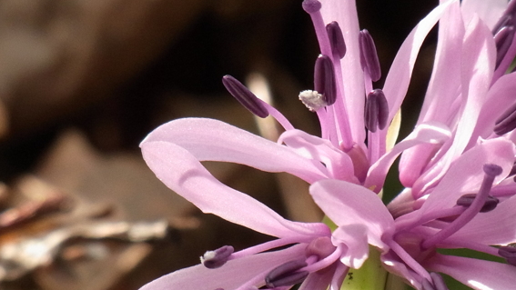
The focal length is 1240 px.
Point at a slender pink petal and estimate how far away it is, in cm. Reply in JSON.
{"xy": [235, 147], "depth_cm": 8.5}
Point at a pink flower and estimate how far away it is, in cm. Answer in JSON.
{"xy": [445, 179], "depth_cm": 8.3}
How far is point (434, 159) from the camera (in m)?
0.088
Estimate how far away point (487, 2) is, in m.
0.102
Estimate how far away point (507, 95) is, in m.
0.088
